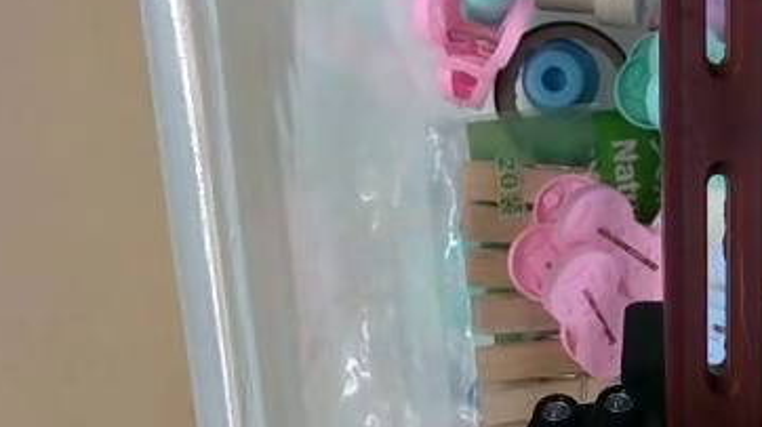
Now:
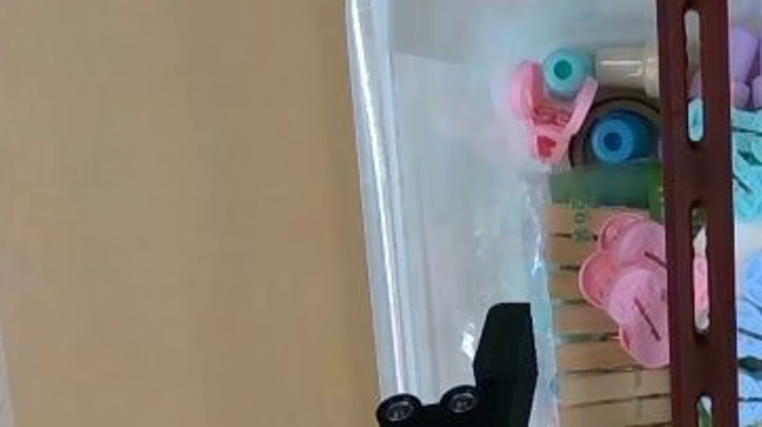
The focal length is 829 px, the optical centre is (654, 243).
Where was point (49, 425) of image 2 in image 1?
out of view
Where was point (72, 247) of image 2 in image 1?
out of view
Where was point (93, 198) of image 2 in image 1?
out of view
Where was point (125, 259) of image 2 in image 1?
out of view
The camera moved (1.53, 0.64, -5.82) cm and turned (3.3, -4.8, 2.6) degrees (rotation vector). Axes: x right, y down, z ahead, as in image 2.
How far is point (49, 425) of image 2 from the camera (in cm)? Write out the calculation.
Match in image 1: out of view, so can't triangulate
Estimated depth: about 45.8 cm
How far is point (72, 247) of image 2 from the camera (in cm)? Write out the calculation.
Match in image 1: out of view, so can't triangulate
Estimated depth: about 44.4 cm
